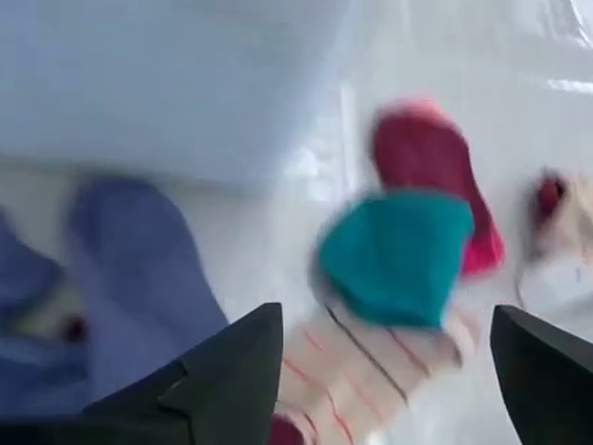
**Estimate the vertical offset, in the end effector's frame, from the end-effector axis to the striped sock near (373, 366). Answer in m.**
Shift 0.108 m down.

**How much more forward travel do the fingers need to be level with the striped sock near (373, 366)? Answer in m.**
0.137 m or so.

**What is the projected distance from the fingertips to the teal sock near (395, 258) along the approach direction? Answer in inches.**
That'd be 6.1 in.

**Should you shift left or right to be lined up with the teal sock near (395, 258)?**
right

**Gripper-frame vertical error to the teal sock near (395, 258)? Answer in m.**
Shift 0.044 m down.

